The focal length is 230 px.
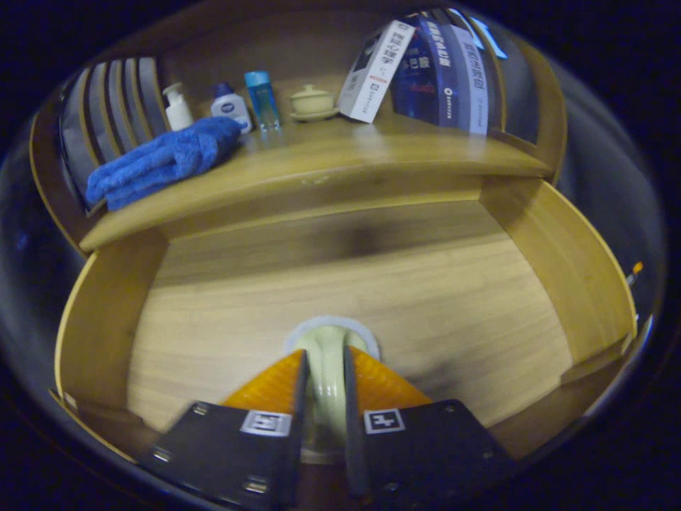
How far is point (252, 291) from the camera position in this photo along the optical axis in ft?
0.753

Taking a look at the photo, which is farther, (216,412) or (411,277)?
(411,277)

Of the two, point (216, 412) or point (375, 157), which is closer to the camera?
point (216, 412)

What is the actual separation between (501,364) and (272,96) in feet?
1.664

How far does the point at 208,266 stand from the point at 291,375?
218 millimetres

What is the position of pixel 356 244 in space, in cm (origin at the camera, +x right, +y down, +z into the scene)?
(1.9, -1.5, 27.0)

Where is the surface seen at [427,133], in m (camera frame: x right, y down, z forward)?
(0.110, -0.175, 0.236)

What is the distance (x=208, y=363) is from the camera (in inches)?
6.59

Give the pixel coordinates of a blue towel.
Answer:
(163, 162)

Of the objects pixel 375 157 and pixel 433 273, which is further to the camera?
pixel 433 273

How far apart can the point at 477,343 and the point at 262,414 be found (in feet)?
0.613

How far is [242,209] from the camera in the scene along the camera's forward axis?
289 mm

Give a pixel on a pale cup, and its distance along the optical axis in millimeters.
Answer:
(327, 354), 134 millimeters

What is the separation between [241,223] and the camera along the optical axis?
1.002 feet

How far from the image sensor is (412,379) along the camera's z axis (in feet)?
0.503

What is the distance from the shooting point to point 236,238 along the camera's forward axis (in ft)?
0.974

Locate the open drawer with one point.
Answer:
(359, 276)

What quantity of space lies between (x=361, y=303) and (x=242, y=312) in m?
0.117

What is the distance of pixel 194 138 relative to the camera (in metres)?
0.155

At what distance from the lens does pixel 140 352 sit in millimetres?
167
